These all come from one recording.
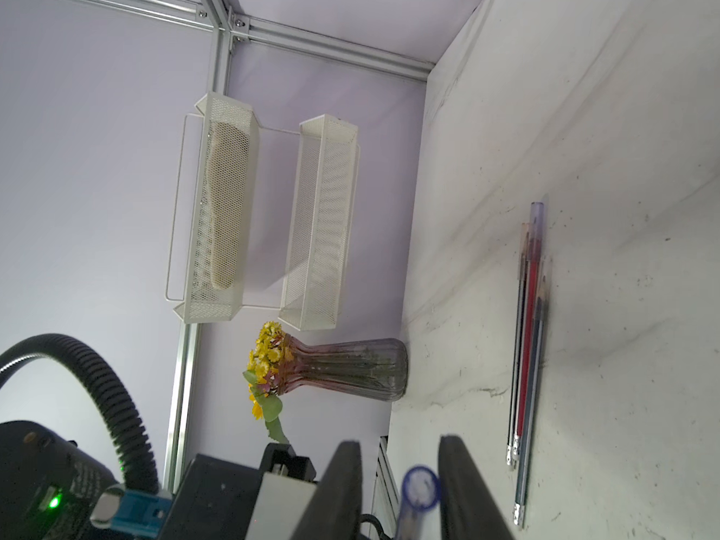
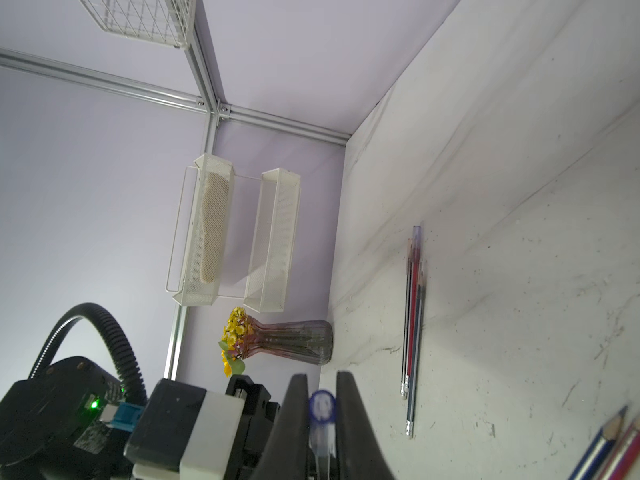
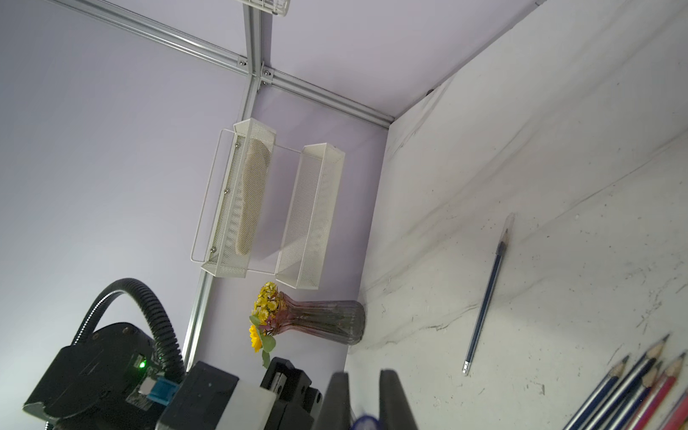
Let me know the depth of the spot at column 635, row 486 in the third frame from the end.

Approximately 18.9 centimetres.

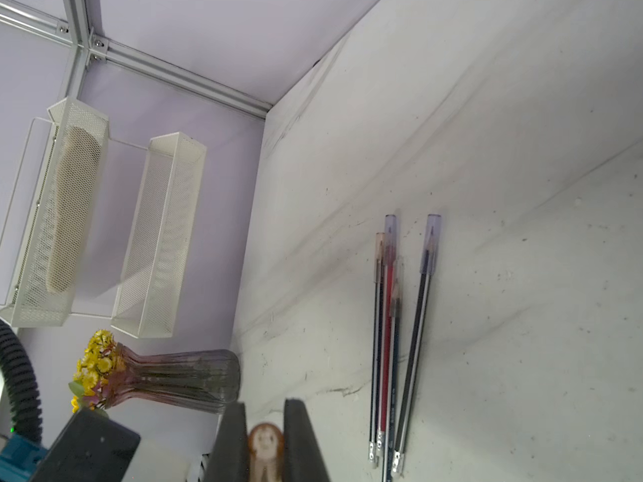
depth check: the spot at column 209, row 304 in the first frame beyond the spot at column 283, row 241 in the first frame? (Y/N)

N.

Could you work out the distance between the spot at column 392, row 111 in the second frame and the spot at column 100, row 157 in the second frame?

Approximately 75.4 centimetres.

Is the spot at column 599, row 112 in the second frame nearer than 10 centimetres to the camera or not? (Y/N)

N.

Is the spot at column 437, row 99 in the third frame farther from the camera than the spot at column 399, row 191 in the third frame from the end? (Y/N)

Y.

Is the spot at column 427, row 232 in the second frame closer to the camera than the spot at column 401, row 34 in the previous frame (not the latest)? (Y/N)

Y.

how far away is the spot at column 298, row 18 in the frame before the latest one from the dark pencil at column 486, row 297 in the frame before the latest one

Approximately 58.0 centimetres.

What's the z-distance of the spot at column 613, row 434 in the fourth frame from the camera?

Approximately 19.5 centimetres.

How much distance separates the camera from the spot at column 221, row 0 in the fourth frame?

Approximately 49.7 centimetres.

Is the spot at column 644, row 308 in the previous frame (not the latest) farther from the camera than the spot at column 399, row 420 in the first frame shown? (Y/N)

N.

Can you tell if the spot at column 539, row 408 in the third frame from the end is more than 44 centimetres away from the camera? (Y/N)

N.

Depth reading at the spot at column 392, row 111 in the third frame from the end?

Approximately 51.1 centimetres.

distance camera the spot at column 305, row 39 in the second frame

Approximately 49.7 centimetres.

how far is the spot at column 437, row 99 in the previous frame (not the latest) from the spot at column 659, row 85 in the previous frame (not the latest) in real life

Approximately 39.5 centimetres.

